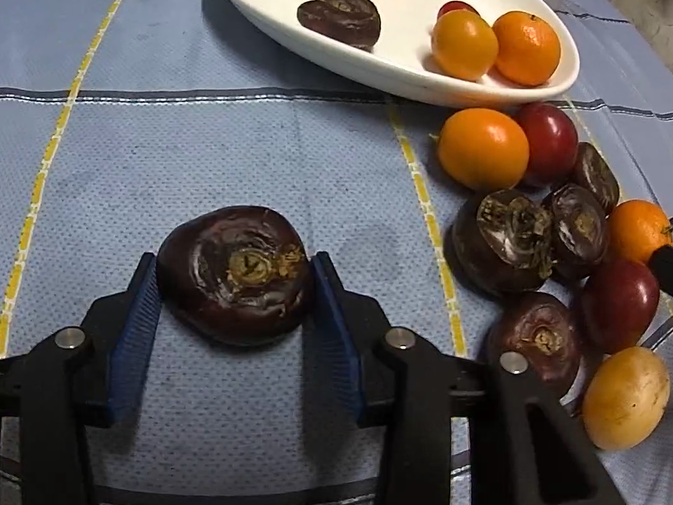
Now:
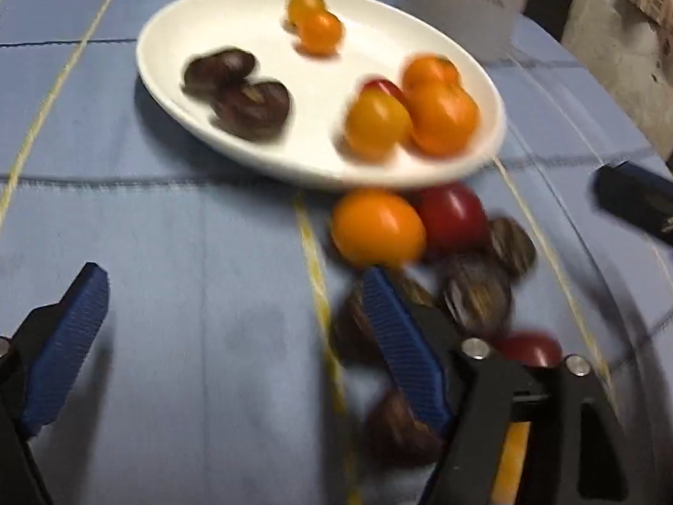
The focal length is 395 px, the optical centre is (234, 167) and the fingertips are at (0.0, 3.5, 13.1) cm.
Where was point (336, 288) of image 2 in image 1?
[443, 206]
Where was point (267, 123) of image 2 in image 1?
[359, 34]
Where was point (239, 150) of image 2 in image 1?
[338, 56]
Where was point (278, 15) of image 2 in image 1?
out of view
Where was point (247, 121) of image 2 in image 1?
[340, 32]
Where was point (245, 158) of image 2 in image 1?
[343, 65]
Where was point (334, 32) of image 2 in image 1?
out of view
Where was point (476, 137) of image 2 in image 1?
[559, 67]
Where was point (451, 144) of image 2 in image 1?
[536, 70]
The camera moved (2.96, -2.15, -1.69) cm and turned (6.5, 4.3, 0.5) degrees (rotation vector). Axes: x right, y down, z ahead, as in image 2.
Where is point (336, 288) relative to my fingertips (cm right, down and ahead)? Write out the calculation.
In image 1: (443, 206)
Lens distortion: too large to triangulate
Depth by eye ~ 16.5 cm
Right of the camera ~ 4.5 cm
Down from the camera ~ 5.3 cm
Offset = (right, down, depth) - fingertips = (4.5, 5.3, 16.5) - (0.0, 3.5, 13.1) = (4.5, 1.8, 3.4) cm
Between the fingers? no
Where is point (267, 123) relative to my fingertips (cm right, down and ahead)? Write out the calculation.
In image 1: (359, 34)
Lens distortion: too large to triangulate
Depth by eye ~ 20.8 cm
Right of the camera = (x - centre x) * depth / focal length = (267 - 234) * 20.8 / 395 = 1.7 cm
Down from the camera = (y - centre y) * depth / focal length = (123 - 167) * 20.8 / 395 = -2.3 cm
Offset = (right, down, depth) - fingertips = (1.7, -2.3, 20.8) - (0.0, 3.5, 13.1) = (1.7, -5.8, 7.7) cm
Between the fingers? no
